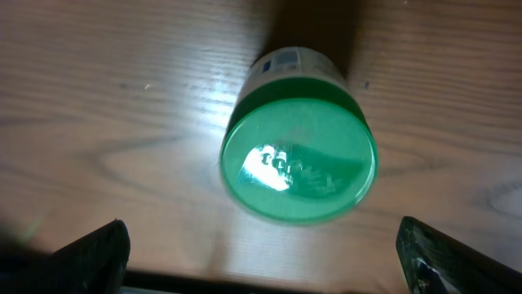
Compute the lateral displacement of the small green-topped container at (299,159) from the center of the fingertips. In centimeters, please. Format: JSON Positive means right. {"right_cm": 1.7}
how far do I still have to push forward to be even with the small green-topped container at (299,159)
In centimeters, please. Format: JSON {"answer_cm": 2.3}
